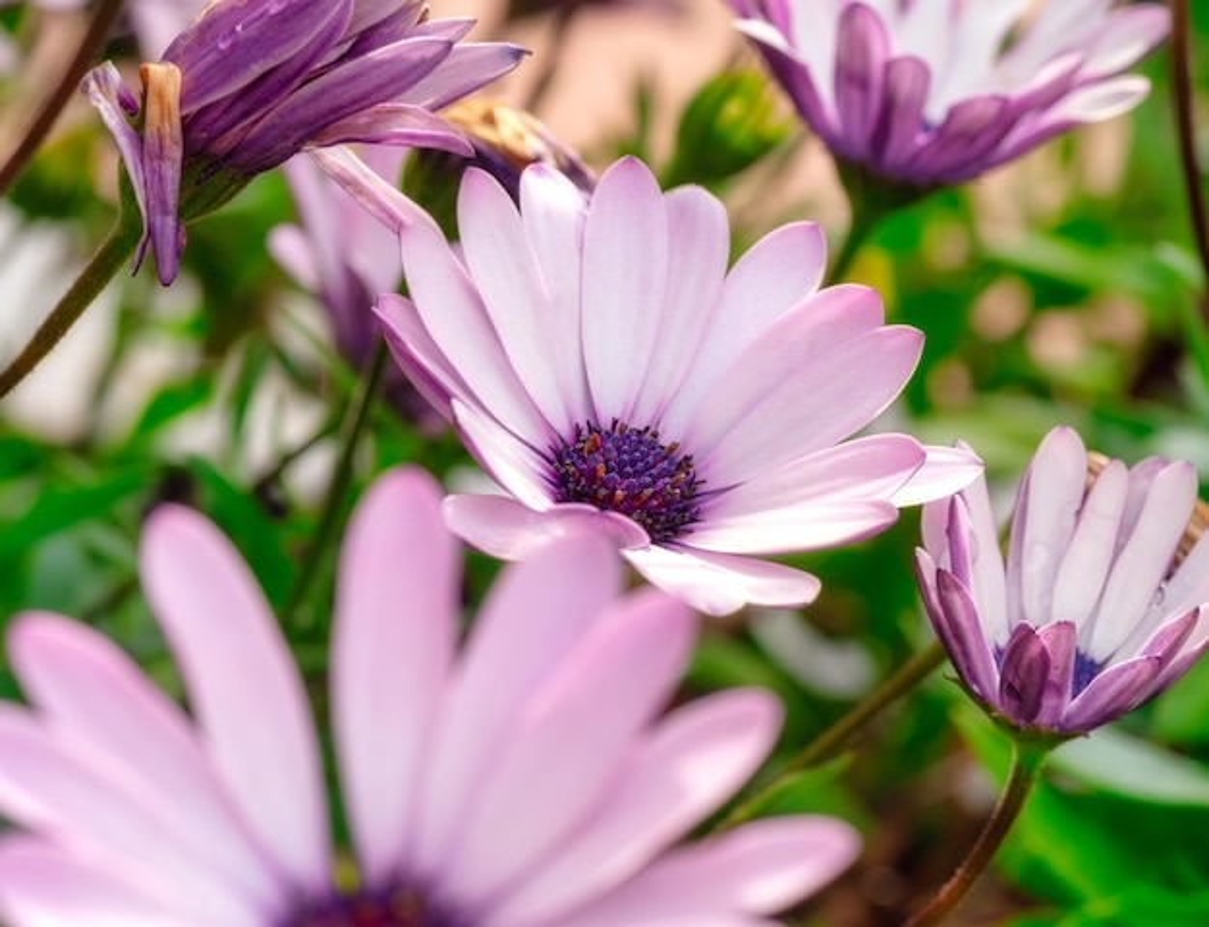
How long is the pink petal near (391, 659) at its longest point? I'd say 2.8 cm.
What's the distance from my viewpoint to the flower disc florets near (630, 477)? 26.0 cm from the camera.
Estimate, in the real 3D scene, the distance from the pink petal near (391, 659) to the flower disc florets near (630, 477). It's about 7.6 cm.
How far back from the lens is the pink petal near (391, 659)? Close to 18.7 cm.
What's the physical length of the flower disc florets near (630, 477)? Probably 1.4 cm.
